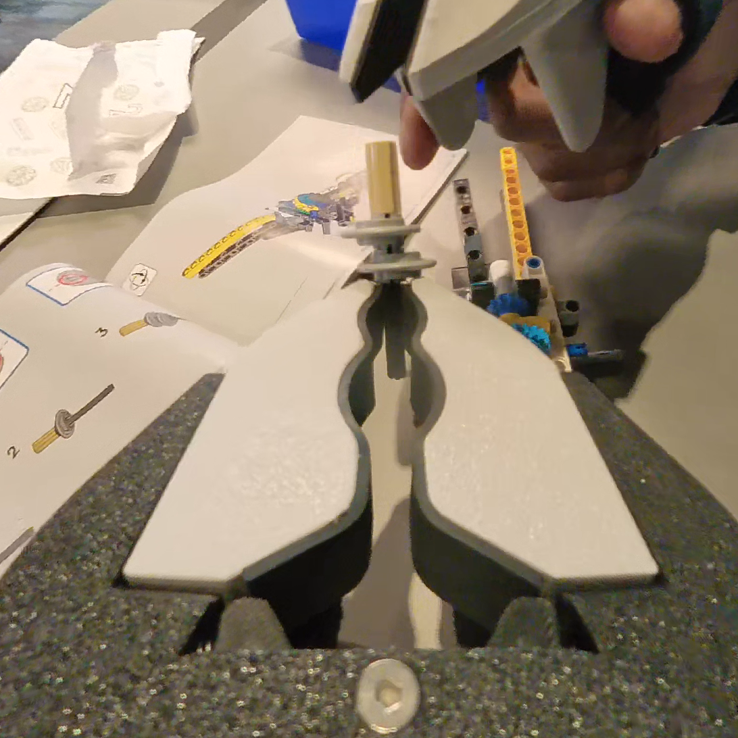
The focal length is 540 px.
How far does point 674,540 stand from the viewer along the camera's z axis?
68 millimetres

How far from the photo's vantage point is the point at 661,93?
18.6 cm

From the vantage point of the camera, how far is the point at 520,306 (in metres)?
0.179

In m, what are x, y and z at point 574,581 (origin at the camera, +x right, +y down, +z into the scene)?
(0.024, 0.024, 0.064)

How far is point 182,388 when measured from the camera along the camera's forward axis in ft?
0.678

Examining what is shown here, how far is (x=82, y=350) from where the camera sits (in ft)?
0.742

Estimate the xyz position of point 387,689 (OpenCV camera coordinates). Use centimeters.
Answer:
(0.2, 3.0, 5.5)

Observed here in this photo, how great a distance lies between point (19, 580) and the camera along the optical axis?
0.068m

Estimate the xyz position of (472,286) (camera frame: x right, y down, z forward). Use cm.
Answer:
(3.9, -3.1, 19.6)

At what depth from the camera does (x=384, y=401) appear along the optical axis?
0.233 m

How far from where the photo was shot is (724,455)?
19.6 cm

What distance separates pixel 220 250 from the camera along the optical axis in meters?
0.277
